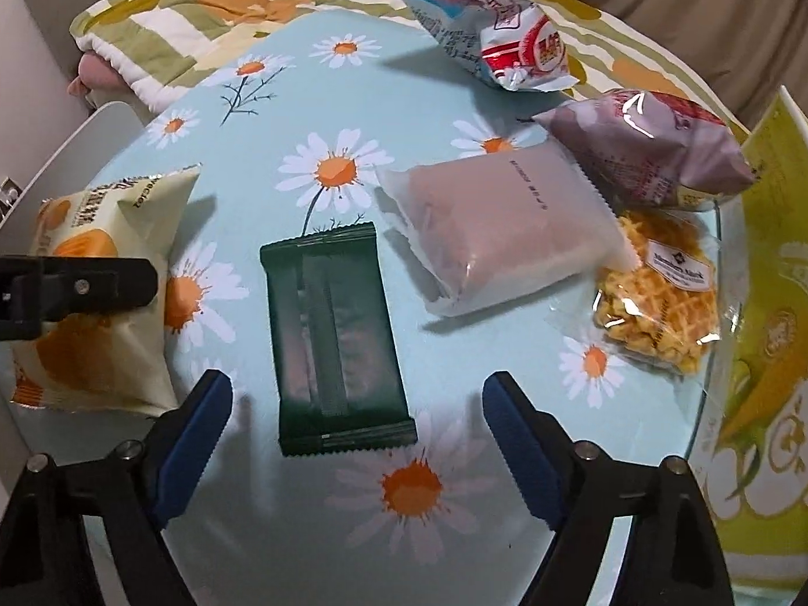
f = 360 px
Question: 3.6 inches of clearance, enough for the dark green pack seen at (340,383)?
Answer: yes

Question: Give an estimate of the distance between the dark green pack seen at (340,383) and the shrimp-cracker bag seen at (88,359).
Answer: approx. 3.9 inches

